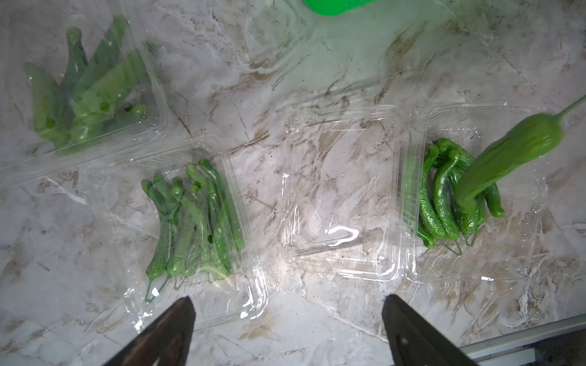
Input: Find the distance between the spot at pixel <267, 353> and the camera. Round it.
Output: 28 centimeters.
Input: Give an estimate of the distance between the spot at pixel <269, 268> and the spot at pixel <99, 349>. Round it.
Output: 25 centimeters.
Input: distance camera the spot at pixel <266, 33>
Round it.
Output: 23 centimeters.
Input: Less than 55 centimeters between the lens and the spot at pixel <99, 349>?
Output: Yes.
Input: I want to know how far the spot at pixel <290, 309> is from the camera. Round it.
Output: 27 centimeters.
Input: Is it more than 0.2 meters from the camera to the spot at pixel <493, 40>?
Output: Yes.
